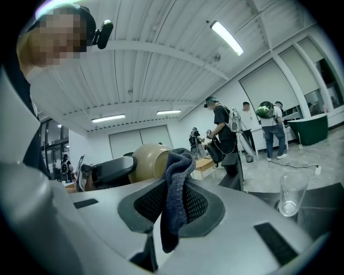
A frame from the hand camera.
Input: How big is the depth gap between the point at x=109, y=123 and the point at x=197, y=178 in m? Just the number.
Output: 1.17
Input: Report the point-to-point distance between the point at x=109, y=123 and the point at x=197, y=178. Use m. Just the number.
Output: 4.22
Input: How much larger is the depth of the point at x=201, y=114 than that of the point at x=175, y=84 in m? Just the number.
Output: 1.45
Input: Estimate depth: the point at x=170, y=130. Use m. Just the number.
Output: 4.85
Input: Between the point at x=108, y=130 and the point at x=170, y=130, how far is it in m? Just the number.
Output: 3.42
Input: How far is the point at x=239, y=113 to the point at x=175, y=84 in m? Just the number.
Output: 2.48
Input: How far does the point at x=239, y=113 lie from the point of view of this shot in m? Just the number.
Output: 2.36
Input: From where this photo was taken, how far away is the point at x=108, y=130 in m? Just the number.
Output: 3.54
